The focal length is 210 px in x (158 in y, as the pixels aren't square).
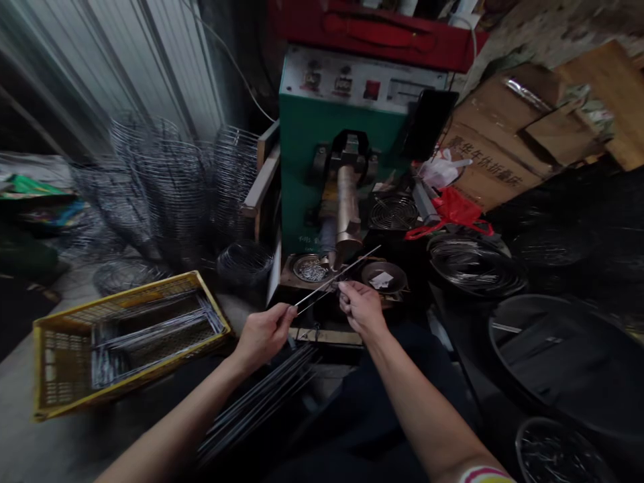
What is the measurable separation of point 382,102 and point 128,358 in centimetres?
138.0

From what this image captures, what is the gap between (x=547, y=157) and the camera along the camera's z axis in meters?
0.821

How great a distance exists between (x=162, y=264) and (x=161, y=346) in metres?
0.474

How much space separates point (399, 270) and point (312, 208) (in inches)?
20.19

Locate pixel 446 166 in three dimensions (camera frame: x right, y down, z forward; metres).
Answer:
(0.372, -0.297, 0.615)

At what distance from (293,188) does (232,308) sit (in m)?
0.820

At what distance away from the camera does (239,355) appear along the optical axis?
29.4cm

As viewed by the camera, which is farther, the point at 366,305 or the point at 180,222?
the point at 180,222

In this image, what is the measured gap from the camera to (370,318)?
13.48 inches

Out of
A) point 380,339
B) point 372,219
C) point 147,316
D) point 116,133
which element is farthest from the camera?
point 147,316

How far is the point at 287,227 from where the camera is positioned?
858 mm

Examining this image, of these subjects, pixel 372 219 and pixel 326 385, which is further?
pixel 326 385

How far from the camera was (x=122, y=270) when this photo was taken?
3.240 ft

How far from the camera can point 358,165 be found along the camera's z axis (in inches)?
19.47

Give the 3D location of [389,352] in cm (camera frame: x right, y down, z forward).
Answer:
(10.4, 22.6, 32.1)

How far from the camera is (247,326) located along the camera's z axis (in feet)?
1.031

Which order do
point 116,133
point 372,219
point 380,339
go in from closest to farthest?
point 380,339, point 372,219, point 116,133

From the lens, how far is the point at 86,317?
2.746 feet

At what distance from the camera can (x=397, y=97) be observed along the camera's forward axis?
43.8 centimetres

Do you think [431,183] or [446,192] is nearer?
[431,183]

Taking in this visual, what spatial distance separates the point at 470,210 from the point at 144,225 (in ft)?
4.592

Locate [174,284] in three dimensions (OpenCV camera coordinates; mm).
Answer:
(-616, 237, 897)

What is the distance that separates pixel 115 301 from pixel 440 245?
51.83 inches
